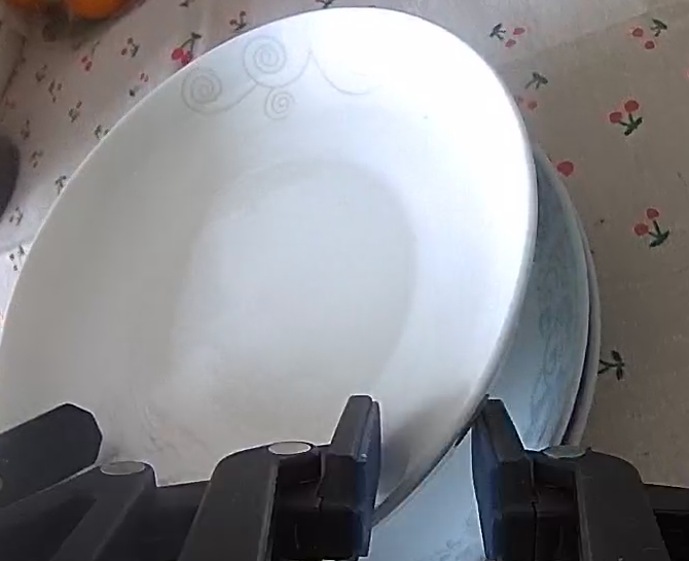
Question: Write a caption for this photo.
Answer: A robot gripper lifts the top plate from a stack on a cherry-print tablecloth.

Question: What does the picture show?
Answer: A black gripper is at a tilted white plate with a faint swirl design, with more dishes beneath it on a cloth printed with red cherries.

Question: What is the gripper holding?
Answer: It has the rim of the tilted white plate between its jaws.

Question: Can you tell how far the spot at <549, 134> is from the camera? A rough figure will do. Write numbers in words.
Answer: nine inches

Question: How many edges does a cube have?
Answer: A cube has 12 edges.

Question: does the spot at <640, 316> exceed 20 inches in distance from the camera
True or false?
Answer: false

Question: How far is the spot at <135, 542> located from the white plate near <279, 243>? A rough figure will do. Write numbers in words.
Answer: five inches

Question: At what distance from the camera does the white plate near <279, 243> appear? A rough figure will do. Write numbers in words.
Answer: eight inches

